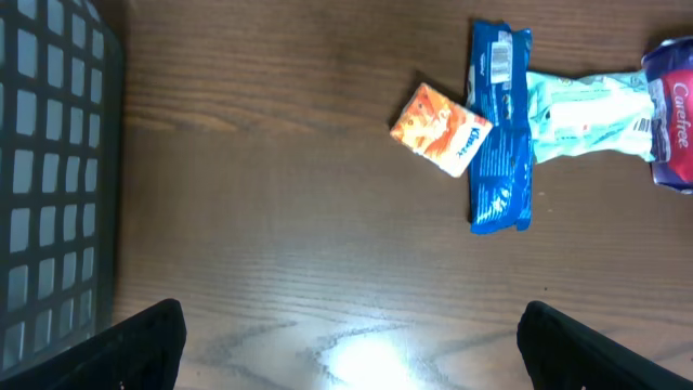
gripper-frame offset to the blue packet seen at 501,47?
130 mm to the right; 55 mm up; 253 mm forward
Which way should I jog the tool to line it up with the orange pack seen at 439,129, left or right?
right
find the forward offset of the orange pack seen at 439,129 from the fingertips along the tool axis
228 mm
